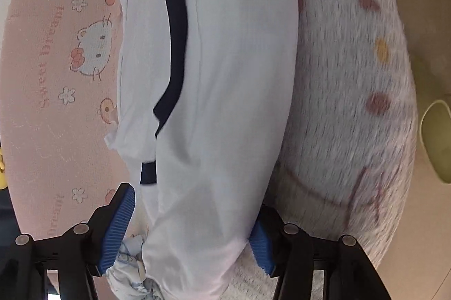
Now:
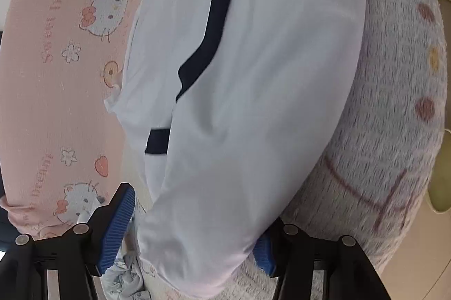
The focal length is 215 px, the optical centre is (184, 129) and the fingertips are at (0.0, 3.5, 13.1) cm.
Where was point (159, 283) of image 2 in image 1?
out of view
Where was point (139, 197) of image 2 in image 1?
[141, 223]
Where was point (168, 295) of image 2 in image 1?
out of view
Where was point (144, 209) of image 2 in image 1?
[146, 233]
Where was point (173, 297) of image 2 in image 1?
out of view
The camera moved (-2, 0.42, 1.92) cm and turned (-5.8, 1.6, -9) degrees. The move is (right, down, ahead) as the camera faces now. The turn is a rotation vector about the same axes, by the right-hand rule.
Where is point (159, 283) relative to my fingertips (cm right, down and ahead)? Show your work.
In image 1: out of view, so can't triangulate
Depth by eye ≈ 25.7 cm
Right of the camera ≈ -3.7 cm
Down from the camera ≈ 22.9 cm
From the fingertips = (right, down, depth) − fingertips = (-3.7, 22.9, 25.7) − (0.0, 3.5, 13.1) = (-3.7, 19.4, 12.6) cm
Between the fingers? no
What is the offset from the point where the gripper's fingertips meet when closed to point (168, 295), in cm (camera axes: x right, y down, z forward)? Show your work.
In image 1: out of view, so can't triangulate
Depth by eye ≈ 23.2 cm
Right of the camera ≈ -2.2 cm
Down from the camera ≈ 23.1 cm
From the fingertips = (right, down, depth) − fingertips = (-2.2, 23.1, 23.2) − (0.0, 3.5, 13.1) = (-2.2, 19.6, 10.1) cm
Between the fingers? no
